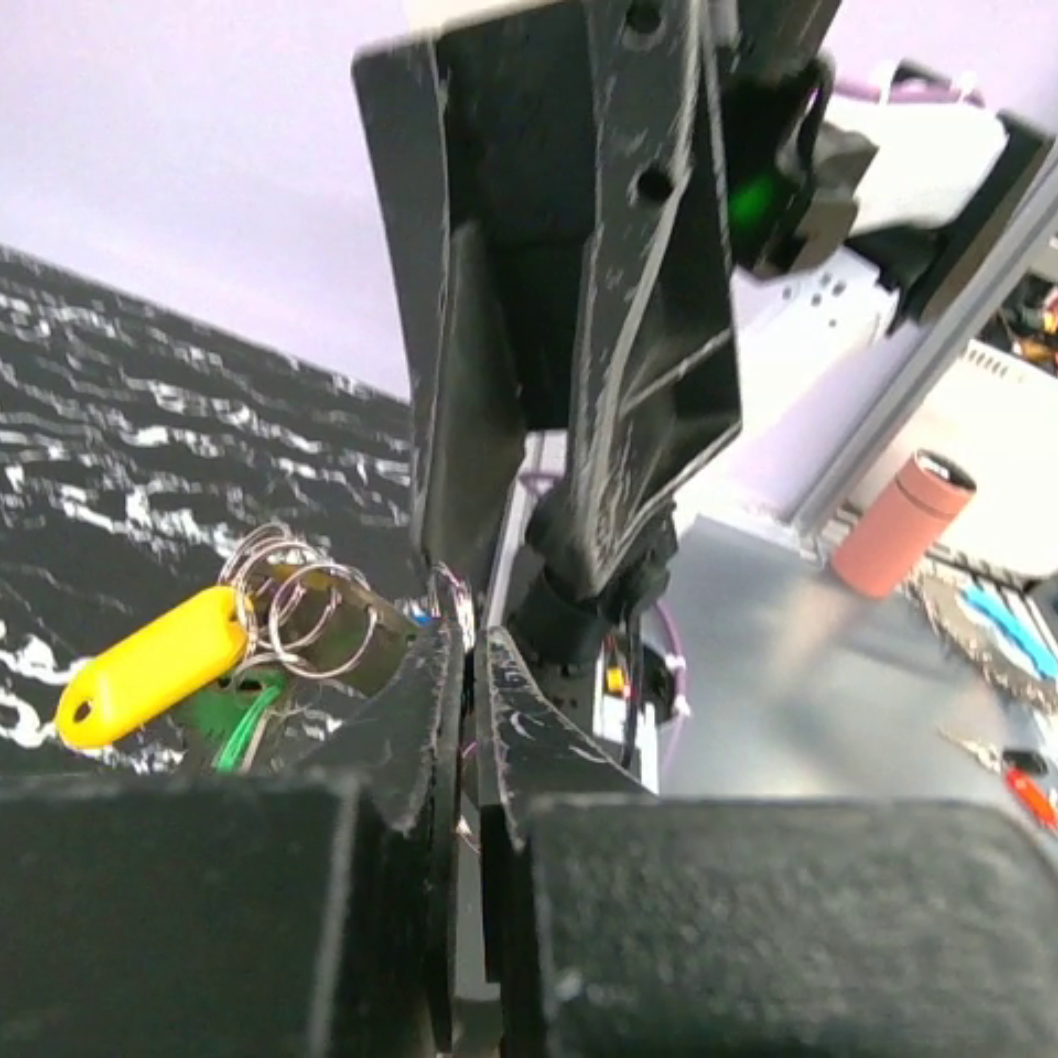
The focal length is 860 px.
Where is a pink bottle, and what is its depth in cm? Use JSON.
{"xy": [931, 490], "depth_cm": 74.4}
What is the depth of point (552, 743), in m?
0.095
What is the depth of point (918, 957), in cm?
3.1
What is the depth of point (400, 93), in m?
0.190
